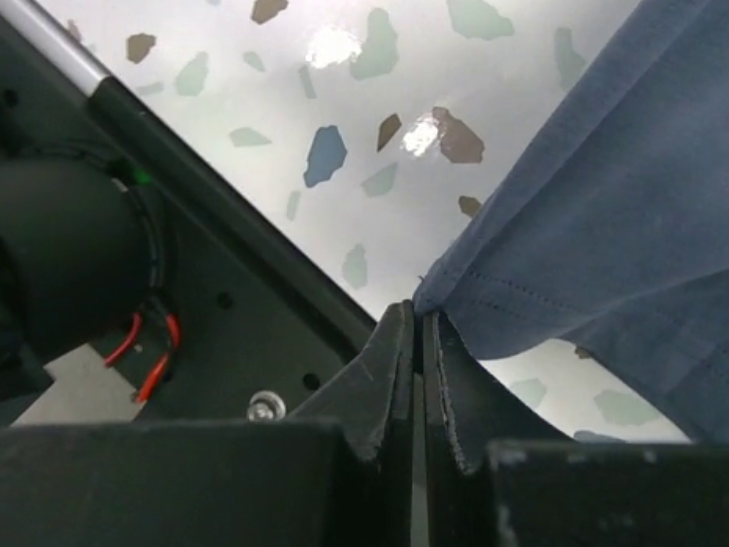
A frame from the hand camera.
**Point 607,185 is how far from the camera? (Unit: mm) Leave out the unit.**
175

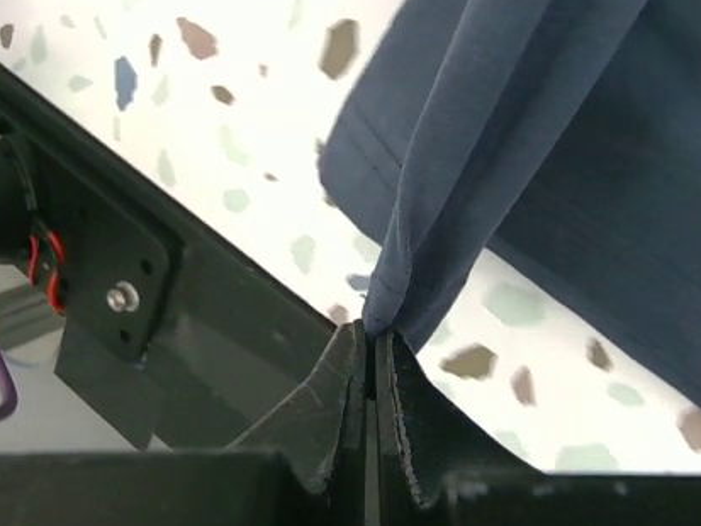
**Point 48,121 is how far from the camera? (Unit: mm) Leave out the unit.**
299

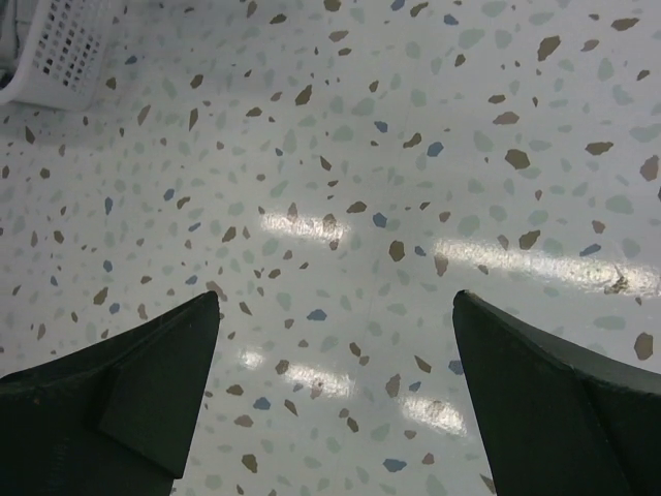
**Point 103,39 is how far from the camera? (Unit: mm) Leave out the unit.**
503

